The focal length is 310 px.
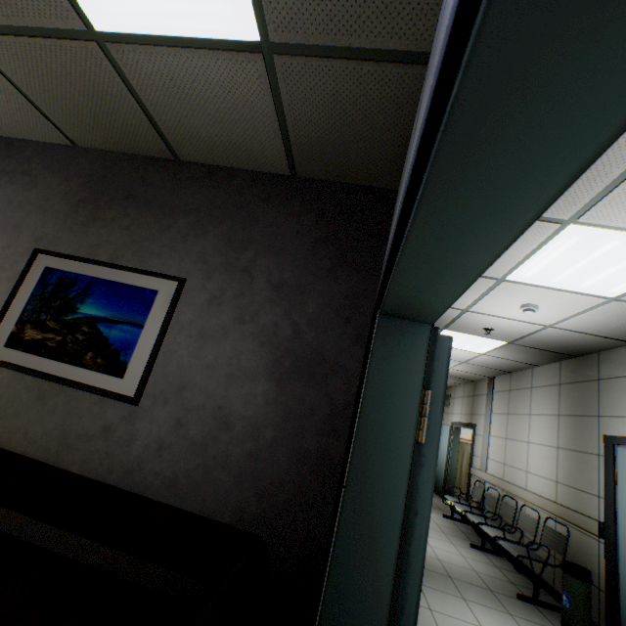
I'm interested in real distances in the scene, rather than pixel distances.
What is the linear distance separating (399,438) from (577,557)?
504cm

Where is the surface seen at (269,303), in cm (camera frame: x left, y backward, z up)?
(30, -213, 6)

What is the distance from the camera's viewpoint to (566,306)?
3340mm

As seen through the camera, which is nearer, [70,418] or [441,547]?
[70,418]

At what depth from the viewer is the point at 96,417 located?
2.01m

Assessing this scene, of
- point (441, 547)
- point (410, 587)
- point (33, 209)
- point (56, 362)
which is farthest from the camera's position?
point (441, 547)

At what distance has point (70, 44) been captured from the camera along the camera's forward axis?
1825 millimetres

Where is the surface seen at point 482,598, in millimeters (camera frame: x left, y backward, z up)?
(-2022, -3729, -3396)

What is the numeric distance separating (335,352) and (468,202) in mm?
1520

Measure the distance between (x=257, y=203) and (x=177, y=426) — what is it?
1.65 m

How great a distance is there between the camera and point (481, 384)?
805 cm

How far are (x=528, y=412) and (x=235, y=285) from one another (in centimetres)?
608

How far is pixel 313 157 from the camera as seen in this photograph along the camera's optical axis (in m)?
2.20

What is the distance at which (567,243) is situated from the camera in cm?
240

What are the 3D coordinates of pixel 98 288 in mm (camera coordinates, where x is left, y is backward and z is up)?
(1570, -2289, 182)

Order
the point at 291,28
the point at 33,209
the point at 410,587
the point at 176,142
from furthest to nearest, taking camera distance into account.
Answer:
the point at 33,209 > the point at 176,142 > the point at 291,28 > the point at 410,587

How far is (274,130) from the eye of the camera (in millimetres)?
2059

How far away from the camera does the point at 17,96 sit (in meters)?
2.34

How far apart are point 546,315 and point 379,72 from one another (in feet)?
11.2

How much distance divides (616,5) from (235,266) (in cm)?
214

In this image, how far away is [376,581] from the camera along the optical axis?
0.97 metres

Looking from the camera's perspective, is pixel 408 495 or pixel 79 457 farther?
pixel 79 457

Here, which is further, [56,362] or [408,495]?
[56,362]
